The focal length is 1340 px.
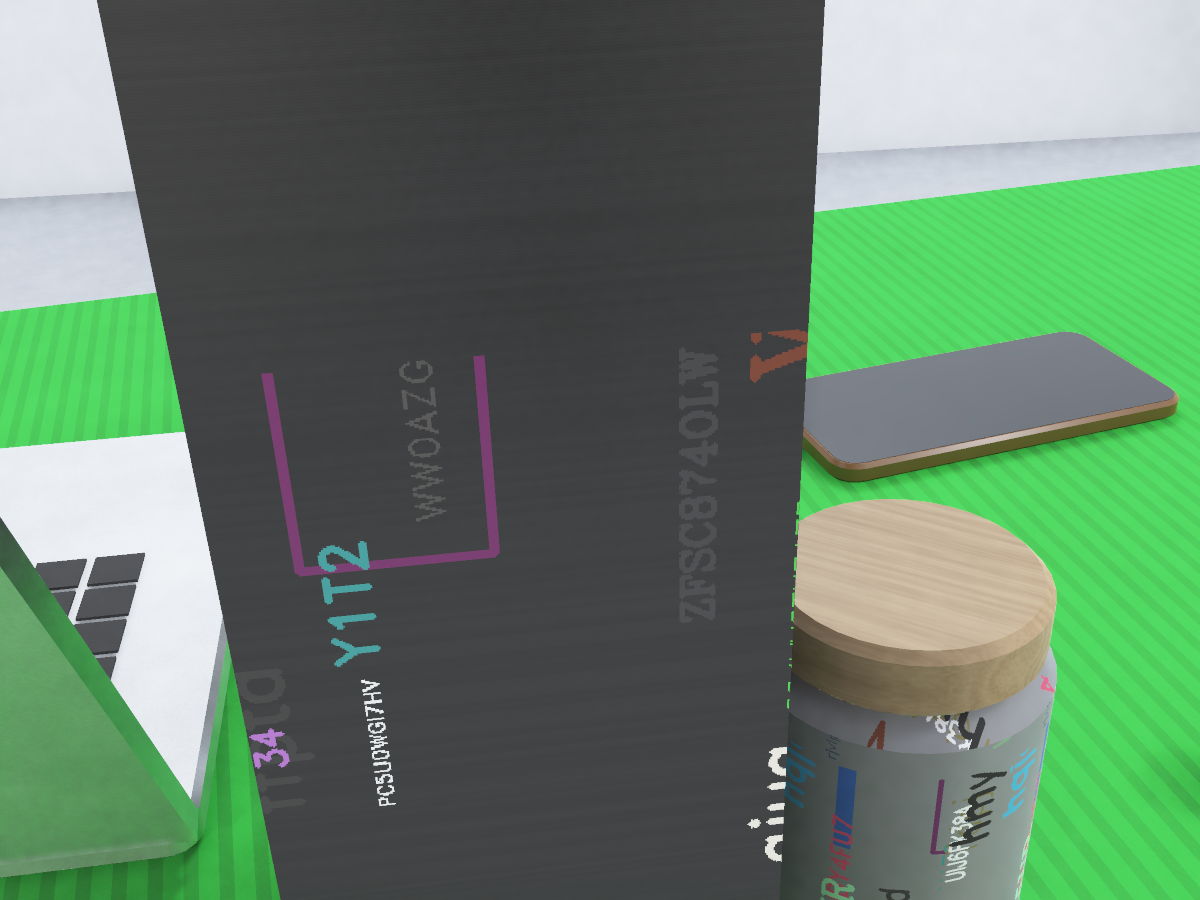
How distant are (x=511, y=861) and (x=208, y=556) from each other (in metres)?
0.33

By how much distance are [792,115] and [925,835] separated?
0.593ft

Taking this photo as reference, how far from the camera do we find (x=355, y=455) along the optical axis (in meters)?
0.12

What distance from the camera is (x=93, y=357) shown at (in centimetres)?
62.2

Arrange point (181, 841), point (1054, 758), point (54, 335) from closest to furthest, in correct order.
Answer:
point (181, 841)
point (1054, 758)
point (54, 335)

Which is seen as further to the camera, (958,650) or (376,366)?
(958,650)

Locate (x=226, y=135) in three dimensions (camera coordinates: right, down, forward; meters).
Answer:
(-0.029, -0.024, 0.105)

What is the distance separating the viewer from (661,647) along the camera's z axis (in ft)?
0.44

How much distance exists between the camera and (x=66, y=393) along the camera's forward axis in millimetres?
590

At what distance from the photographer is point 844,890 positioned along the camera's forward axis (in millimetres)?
265

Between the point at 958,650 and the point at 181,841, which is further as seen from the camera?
the point at 181,841

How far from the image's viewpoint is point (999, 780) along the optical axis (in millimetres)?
251

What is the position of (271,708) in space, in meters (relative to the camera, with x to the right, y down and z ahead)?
(-0.032, 0.025, 0.132)

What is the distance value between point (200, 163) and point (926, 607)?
0.18 metres

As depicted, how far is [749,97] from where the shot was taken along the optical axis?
0.11 m

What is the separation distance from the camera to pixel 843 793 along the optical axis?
25.3 cm

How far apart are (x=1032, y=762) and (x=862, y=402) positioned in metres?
0.30
